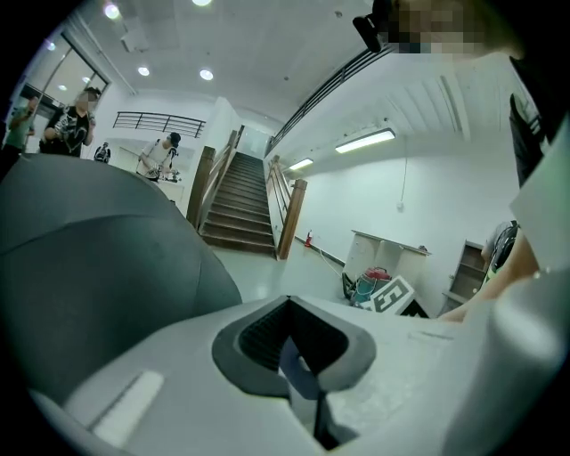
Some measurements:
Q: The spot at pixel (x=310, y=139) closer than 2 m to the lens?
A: no
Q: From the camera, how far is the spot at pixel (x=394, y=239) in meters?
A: 1.72 m
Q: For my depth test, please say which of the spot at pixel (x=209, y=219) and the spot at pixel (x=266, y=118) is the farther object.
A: the spot at pixel (x=266, y=118)
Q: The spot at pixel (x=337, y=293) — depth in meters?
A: 1.44 m
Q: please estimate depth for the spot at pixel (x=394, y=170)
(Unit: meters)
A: 1.80 m
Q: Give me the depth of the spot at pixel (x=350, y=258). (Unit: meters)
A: 1.82 m
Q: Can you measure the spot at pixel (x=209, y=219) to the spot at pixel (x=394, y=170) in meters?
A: 3.19 m
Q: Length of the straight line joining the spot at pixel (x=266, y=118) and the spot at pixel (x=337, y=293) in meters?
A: 6.93 m
